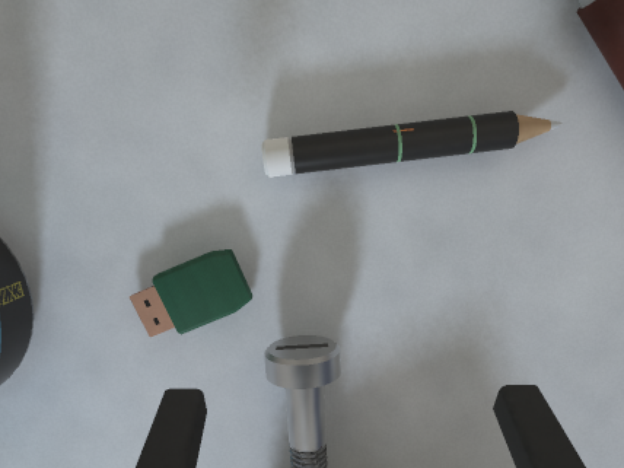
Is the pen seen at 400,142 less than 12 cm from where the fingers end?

yes

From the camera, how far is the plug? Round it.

Its depth is about 14 cm.

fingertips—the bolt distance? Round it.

About 3 cm.

